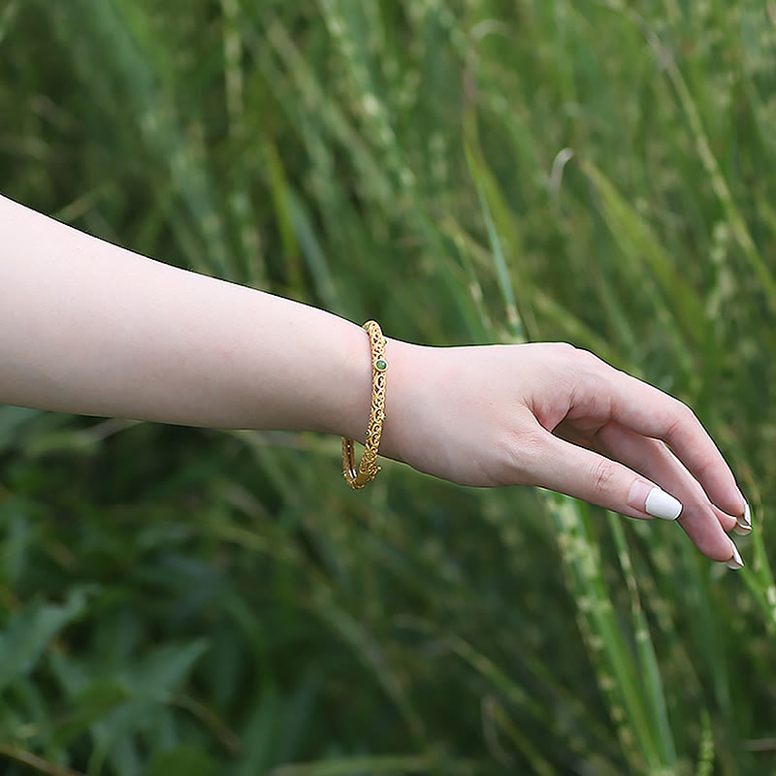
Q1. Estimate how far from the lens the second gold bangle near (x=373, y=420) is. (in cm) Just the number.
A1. 61.5

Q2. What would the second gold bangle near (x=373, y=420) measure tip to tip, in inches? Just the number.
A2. 2.6

